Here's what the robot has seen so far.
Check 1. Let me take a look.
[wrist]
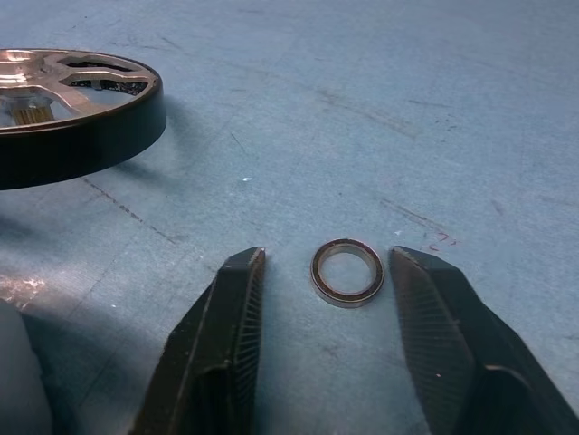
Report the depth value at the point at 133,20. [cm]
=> 21.7 centimeters
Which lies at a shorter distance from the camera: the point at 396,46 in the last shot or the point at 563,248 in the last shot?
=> the point at 563,248 in the last shot
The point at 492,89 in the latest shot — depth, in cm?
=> 16.9 centimeters
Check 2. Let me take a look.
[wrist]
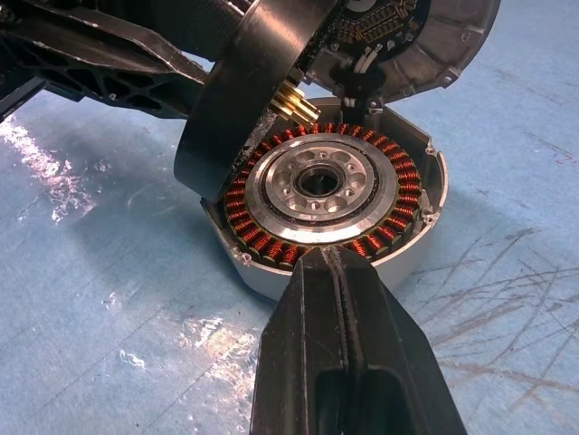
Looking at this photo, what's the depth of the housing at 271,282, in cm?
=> 11.7 centimeters
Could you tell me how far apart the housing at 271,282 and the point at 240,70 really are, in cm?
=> 6.5 centimeters
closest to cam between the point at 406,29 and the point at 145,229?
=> the point at 406,29
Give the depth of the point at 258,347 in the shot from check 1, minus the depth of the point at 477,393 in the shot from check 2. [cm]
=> -4.4 centimeters
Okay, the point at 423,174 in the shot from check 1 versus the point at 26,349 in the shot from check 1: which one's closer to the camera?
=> the point at 26,349 in the shot from check 1
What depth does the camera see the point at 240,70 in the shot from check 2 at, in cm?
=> 8.8 centimeters
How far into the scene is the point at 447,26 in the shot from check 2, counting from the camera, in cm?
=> 11.0 centimeters
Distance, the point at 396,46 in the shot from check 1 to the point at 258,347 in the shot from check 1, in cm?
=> 18.3 centimeters
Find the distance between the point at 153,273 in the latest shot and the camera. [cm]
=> 15.7 centimeters
